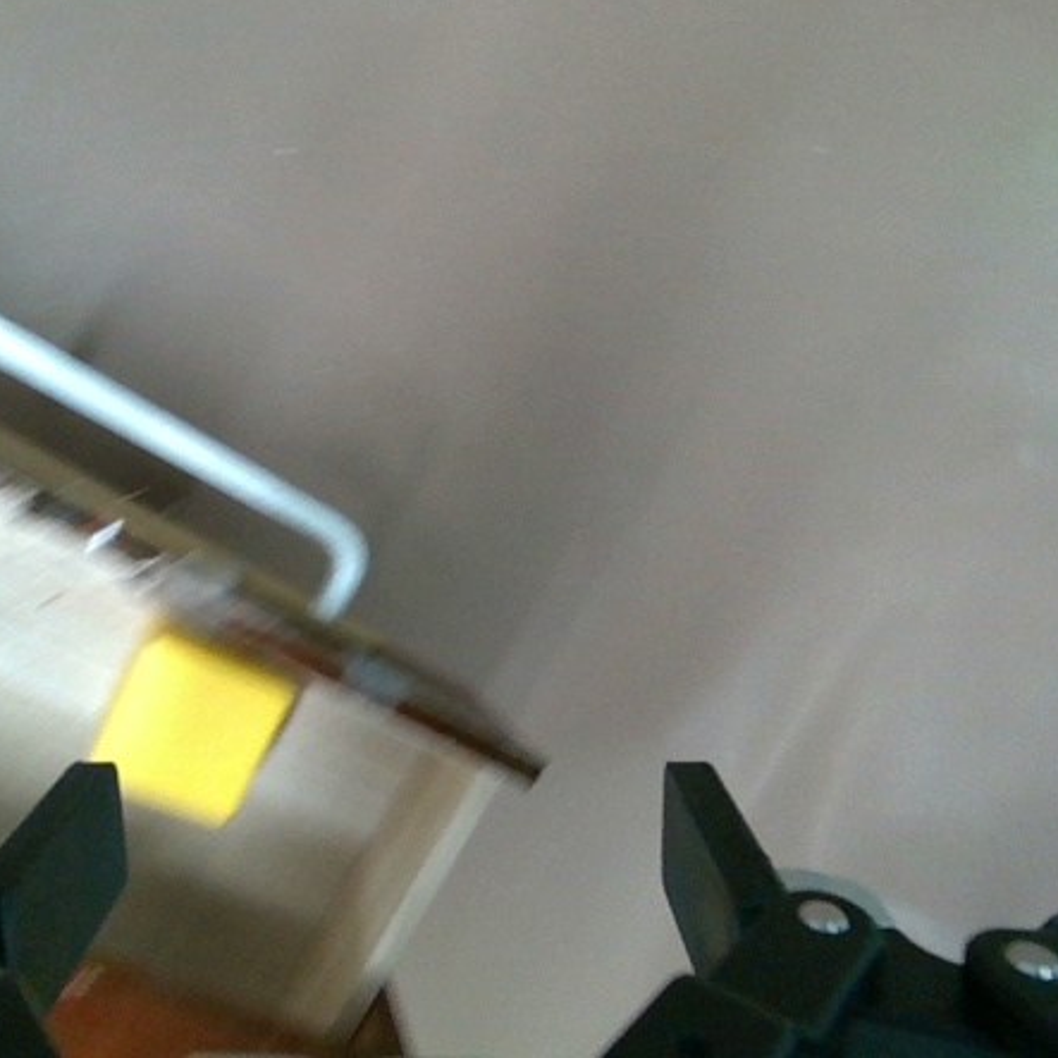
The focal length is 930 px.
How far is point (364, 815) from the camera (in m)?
0.351
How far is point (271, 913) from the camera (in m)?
0.340
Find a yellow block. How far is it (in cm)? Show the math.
Position in the image: (189, 729)
Endpoints: (118, 695), (260, 763)
Size in the image = √((260 - 118)² + (763 - 695)²) = 157 px
Actual size ≈ 5.1 cm
Depth = focal length · actual size / size in the image = 930 · 5.1 / 157 = 30.2 cm
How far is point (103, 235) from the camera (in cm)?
42.9
